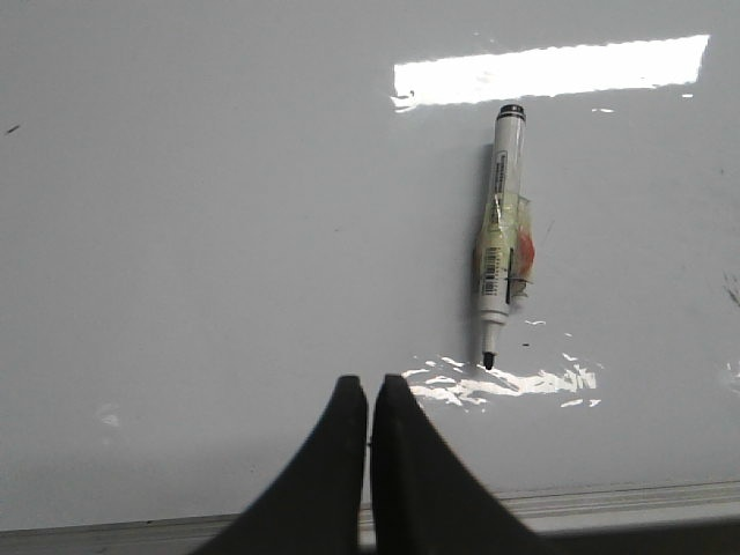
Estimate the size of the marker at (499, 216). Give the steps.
Physical span ≈ 13.1 cm
Endpoints: (484, 363), (512, 104)
Span in the image = sqrt((512 - 484)^2 + (363 - 104)^2) = 261 px
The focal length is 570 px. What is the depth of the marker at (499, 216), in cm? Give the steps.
Depth = focal length * physical span / span in the image = 570 * 13.1 / 261 = 28.6 cm
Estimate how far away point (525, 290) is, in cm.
29.5
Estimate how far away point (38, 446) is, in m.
0.27
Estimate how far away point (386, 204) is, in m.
0.30
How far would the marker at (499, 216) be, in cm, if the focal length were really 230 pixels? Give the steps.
Depth = focal length * physical span / span in the image = 230 * 13.1 / 261 = 11.5 cm
